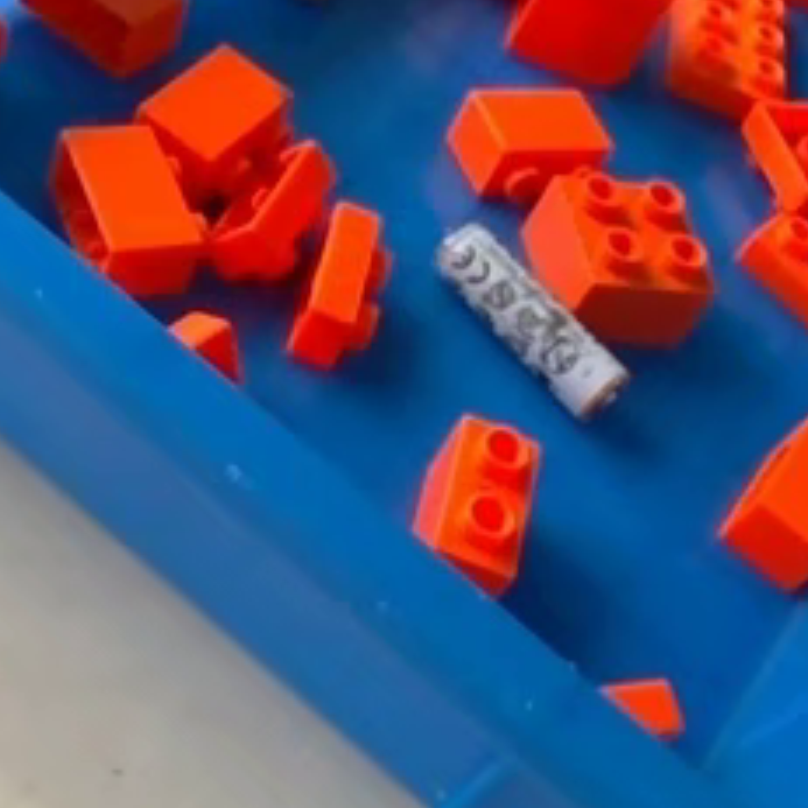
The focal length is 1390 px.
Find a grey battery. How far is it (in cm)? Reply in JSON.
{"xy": [540, 330], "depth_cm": 25.8}
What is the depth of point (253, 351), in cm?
24.4
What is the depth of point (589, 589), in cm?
24.1
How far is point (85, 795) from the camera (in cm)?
20.0
